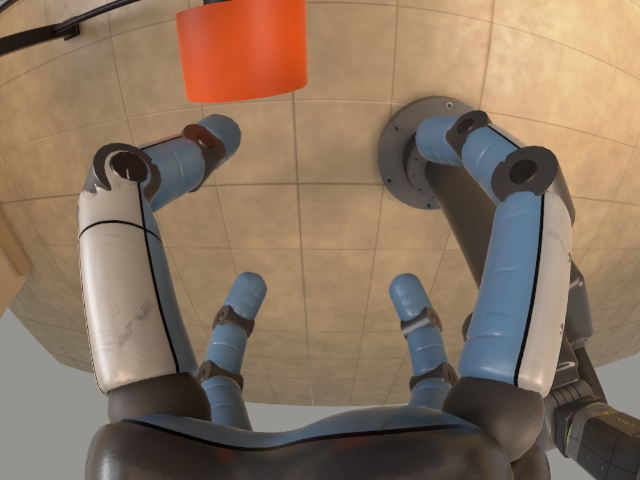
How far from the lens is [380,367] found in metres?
2.23

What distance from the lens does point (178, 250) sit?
151.3 cm

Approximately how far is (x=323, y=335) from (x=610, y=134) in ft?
6.62

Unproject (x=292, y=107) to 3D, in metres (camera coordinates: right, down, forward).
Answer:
(-0.099, -0.477, 1.059)

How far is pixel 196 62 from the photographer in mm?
110

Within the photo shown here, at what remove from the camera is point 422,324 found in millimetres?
143

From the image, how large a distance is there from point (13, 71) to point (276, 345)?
2282mm

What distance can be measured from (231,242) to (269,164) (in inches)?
18.30

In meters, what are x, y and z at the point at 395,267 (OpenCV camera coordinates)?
(0.381, 0.139, 1.551)

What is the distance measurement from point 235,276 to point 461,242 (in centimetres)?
120.5

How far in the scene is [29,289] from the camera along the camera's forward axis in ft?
6.14

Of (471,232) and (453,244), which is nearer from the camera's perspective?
(471,232)

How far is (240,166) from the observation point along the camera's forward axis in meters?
1.21

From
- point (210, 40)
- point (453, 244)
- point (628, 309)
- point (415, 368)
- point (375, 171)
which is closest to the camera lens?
point (210, 40)

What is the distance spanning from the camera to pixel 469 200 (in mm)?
762

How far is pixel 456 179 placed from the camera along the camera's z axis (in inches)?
33.38

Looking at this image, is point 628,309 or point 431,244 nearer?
point 431,244

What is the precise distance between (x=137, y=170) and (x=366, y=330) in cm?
196.5

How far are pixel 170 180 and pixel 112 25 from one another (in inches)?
51.74

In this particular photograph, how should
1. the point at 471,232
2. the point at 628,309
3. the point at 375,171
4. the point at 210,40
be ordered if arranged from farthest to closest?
the point at 628,309, the point at 375,171, the point at 471,232, the point at 210,40

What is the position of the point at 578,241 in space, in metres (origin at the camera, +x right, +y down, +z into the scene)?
(1.522, 0.009, 1.411)

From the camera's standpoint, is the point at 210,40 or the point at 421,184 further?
the point at 421,184

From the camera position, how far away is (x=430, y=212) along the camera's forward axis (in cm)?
133.3
